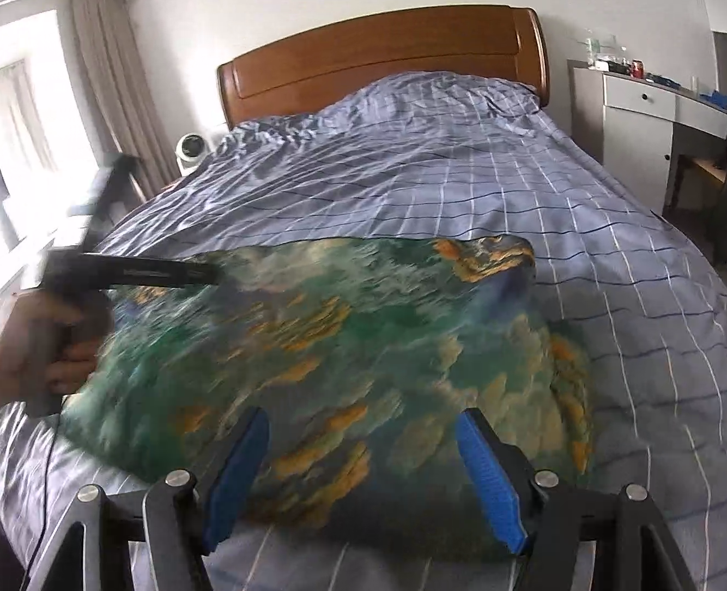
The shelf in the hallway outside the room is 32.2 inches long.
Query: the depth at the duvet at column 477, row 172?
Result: 59.7 centimetres.
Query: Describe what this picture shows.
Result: A green and orange patterned cloth lies folded on a bed with a grey checked cover and a wooden headboard, with black gripper jaws at the bottom and a hand holding a dark device on the left.
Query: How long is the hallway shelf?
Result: The hallway shelf is 32.2 inches long.
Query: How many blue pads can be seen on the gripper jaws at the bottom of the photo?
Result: Two
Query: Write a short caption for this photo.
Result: Folded green patterned blanket on a bed
